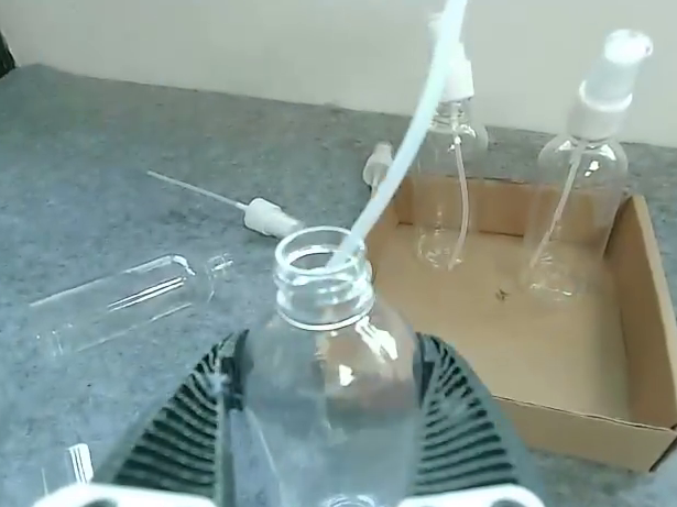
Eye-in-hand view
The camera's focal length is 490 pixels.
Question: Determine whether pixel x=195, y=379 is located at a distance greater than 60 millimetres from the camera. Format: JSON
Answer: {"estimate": true}

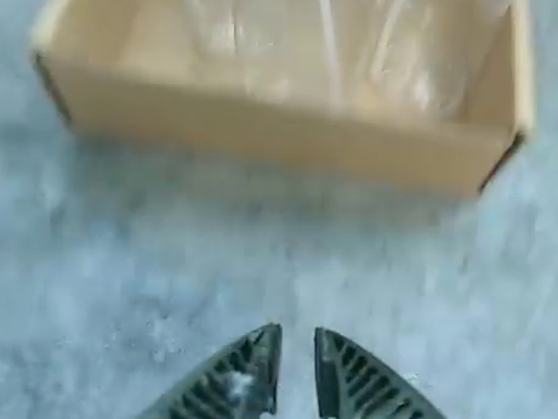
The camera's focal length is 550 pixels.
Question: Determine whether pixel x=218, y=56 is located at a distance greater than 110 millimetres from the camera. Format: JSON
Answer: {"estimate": true}

